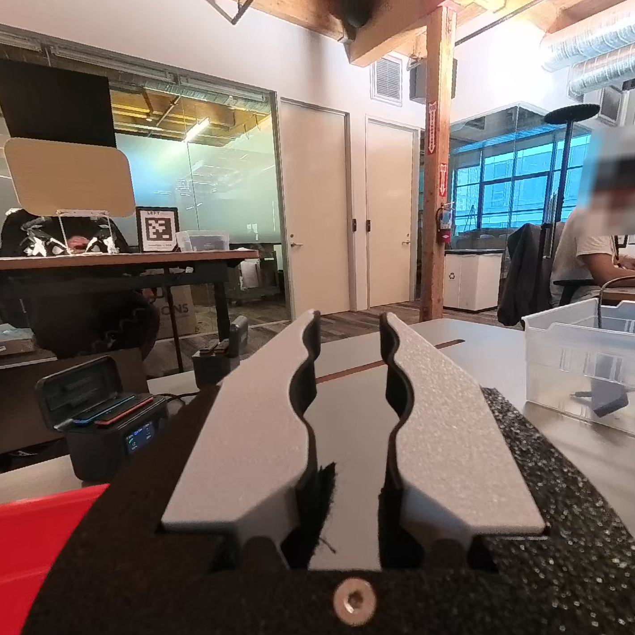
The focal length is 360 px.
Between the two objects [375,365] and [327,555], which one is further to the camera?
[375,365]

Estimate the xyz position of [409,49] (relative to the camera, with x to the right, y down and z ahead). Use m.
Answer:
(1.213, -3.299, 4.783)

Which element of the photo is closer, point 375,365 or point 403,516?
point 403,516

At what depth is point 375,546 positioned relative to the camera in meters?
0.215

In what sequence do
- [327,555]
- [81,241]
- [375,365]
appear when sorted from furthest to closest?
[81,241] > [375,365] > [327,555]

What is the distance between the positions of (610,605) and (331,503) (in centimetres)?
23.9

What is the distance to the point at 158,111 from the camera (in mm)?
3611

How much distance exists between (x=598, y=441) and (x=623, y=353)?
8.7 cm

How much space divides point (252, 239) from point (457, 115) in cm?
320.3

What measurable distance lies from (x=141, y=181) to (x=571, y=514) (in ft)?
13.183

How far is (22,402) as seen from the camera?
43.2cm

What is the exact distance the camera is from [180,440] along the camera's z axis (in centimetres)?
7.9

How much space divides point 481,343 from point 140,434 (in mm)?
580

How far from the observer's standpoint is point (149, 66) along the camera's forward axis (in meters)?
3.485

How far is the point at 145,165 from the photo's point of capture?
3.559 metres

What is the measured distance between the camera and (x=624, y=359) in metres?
0.310

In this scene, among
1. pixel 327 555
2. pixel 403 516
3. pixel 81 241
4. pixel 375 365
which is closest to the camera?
pixel 403 516

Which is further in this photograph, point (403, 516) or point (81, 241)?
point (81, 241)

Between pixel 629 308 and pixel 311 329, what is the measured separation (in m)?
0.545

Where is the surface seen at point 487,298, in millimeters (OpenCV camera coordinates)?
(2234, -212, 4511)

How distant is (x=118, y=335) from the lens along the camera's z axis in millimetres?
1637

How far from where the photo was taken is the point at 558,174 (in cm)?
483.4

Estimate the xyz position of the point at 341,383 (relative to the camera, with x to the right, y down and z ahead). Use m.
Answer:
(0.038, 0.096, 0.495)
